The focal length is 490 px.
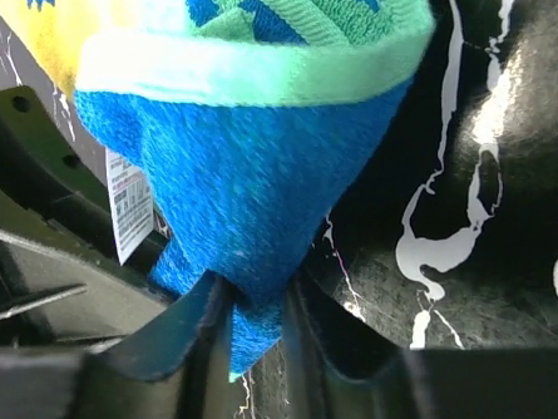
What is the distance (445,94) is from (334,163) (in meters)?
0.033

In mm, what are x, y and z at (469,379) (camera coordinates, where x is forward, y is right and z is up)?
(34, 13, -11)

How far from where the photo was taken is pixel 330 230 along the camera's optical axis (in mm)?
153

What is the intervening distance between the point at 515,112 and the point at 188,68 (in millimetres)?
68

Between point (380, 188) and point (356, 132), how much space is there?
38 millimetres

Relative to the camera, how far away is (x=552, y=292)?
0.111 meters

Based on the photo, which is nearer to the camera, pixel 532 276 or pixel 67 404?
pixel 67 404

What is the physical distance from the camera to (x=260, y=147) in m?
0.098

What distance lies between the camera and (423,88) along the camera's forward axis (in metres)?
0.116

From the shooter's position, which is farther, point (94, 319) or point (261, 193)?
point (94, 319)

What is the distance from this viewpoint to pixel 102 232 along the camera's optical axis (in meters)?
0.177

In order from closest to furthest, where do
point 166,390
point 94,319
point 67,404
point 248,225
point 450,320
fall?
point 67,404, point 166,390, point 248,225, point 450,320, point 94,319

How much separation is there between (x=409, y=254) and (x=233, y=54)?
7.6 cm

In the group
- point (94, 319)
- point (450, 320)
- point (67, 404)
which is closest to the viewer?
point (67, 404)

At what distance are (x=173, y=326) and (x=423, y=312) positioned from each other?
0.076 m

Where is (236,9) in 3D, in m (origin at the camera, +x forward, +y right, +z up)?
(0.124, -0.011, 0.051)

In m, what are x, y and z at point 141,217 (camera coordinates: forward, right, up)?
(0.162, -0.046, -0.003)

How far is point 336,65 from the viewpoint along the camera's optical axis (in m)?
0.090

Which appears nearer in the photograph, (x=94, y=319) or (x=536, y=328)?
(x=536, y=328)

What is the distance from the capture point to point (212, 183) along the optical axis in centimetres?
10.6

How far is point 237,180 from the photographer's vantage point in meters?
0.104

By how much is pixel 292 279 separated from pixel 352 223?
0.101 feet

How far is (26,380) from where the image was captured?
33 mm
